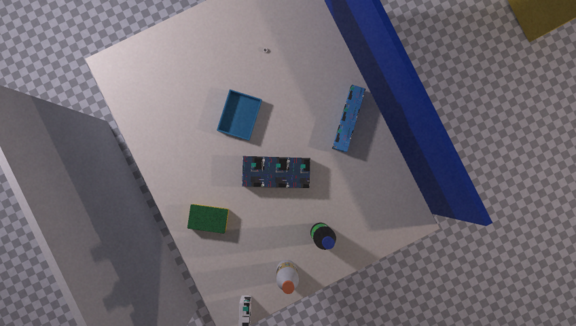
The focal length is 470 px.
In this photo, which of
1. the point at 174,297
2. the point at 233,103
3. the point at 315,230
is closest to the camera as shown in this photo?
the point at 315,230

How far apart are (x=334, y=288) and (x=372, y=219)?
85.0 cm

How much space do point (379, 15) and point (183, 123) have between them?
2.083ft

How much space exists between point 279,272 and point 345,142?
41.3cm

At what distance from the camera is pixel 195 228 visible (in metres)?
1.359

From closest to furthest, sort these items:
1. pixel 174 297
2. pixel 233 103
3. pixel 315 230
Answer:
pixel 315 230 → pixel 233 103 → pixel 174 297

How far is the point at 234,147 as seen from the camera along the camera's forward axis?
1.399 meters

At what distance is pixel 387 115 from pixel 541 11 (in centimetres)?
96.5

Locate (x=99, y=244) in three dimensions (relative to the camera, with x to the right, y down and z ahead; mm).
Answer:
(-581, 250, 1455)

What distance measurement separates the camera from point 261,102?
1.391 metres

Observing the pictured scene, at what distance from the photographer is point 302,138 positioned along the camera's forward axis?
140.4 cm

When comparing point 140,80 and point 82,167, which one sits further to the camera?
point 82,167

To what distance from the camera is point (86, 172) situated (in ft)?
5.343

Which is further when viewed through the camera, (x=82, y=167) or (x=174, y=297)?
(x=174, y=297)

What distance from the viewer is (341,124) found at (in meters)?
1.372

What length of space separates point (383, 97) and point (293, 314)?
1105 millimetres

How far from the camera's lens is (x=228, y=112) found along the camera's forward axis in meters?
1.399

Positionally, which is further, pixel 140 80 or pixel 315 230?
pixel 140 80

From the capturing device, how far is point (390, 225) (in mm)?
1400

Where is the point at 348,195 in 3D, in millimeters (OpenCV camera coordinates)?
(180, 98, 1401)

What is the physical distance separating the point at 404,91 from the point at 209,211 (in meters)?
0.660

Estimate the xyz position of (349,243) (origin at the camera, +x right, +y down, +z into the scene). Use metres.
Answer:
(0.182, 0.238, 1.396)

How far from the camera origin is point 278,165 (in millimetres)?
1361
